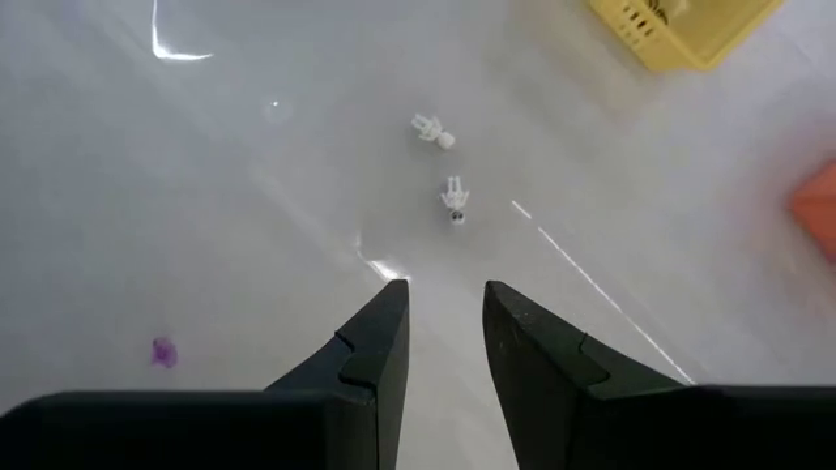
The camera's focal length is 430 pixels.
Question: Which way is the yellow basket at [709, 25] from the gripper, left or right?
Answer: Right, I think.

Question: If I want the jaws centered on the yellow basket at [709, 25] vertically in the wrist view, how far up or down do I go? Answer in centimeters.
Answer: Target offset 8.9 cm up.

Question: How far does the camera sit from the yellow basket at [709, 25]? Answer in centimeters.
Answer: Roughly 29.6 cm.

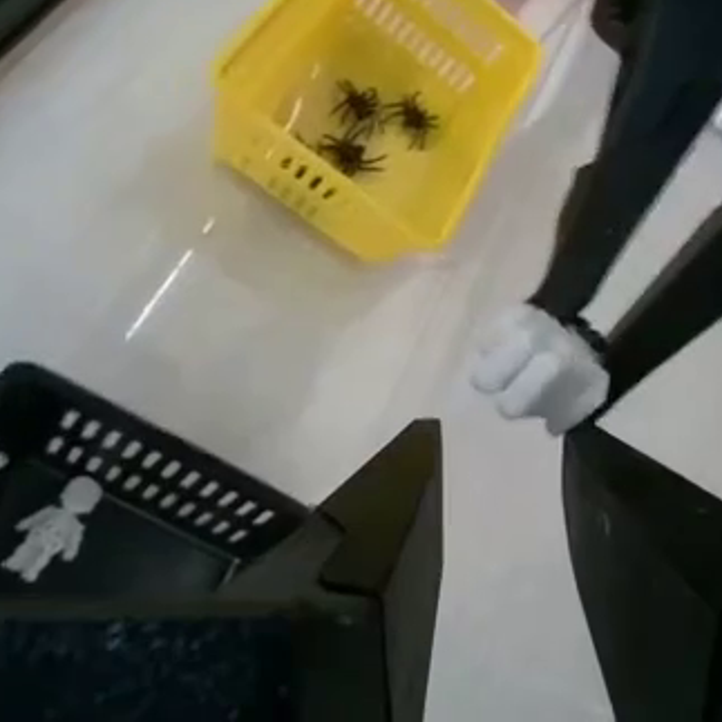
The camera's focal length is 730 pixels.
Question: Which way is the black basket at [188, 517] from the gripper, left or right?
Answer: Left, I think.

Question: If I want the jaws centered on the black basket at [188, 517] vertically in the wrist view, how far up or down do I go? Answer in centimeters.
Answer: Target offset 9.5 cm down.

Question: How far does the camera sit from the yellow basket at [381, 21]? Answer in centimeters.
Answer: Roughly 38.3 cm.

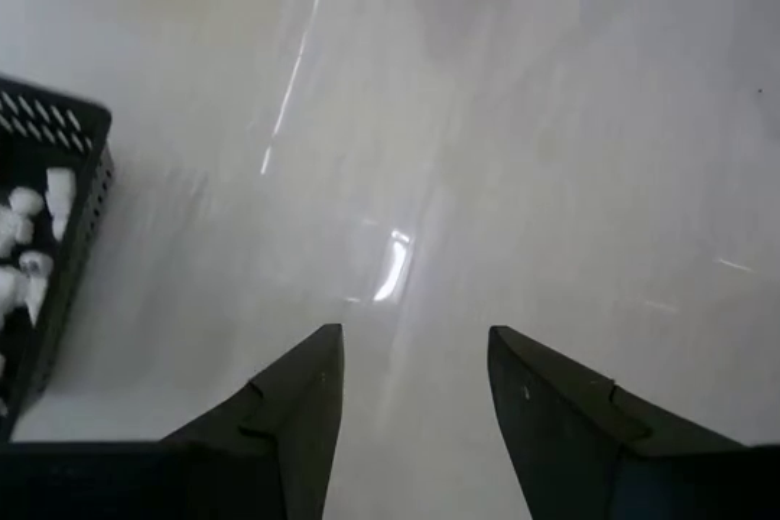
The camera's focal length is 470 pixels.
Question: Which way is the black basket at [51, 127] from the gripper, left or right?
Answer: Left, I think.

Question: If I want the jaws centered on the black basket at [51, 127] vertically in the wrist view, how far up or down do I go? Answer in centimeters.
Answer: Target offset 4.1 cm up.

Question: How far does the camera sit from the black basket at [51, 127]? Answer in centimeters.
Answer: Roughly 22.5 cm.

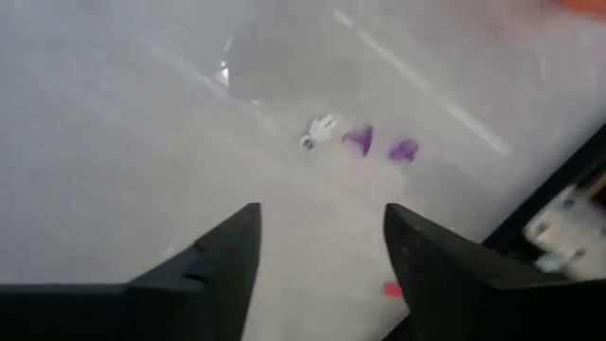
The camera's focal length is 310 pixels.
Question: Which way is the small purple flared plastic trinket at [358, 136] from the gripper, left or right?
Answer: Right, I think.

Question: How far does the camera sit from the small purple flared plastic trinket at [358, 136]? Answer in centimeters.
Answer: Roughly 24.6 cm.

